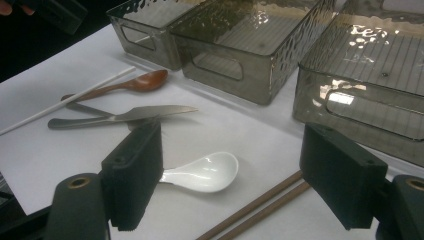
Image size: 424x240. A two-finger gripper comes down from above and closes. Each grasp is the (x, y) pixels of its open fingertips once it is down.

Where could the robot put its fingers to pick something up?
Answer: [[122, 100], [128, 77]]

